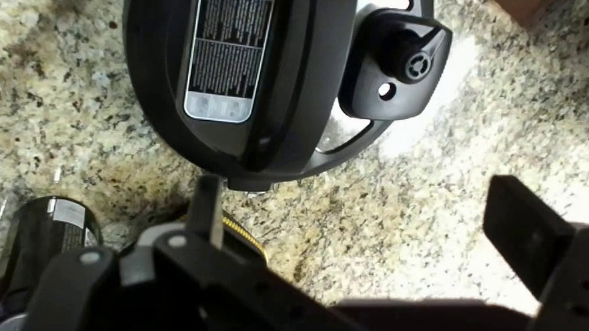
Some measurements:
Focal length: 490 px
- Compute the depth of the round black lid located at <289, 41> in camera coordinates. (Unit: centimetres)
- 29cm
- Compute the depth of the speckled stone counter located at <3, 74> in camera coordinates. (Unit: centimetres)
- 32cm
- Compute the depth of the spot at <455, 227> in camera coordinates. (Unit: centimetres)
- 54cm
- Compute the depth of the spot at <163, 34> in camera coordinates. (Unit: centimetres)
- 28cm
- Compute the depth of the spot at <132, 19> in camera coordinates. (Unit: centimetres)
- 28cm
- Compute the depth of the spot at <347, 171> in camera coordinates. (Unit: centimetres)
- 45cm
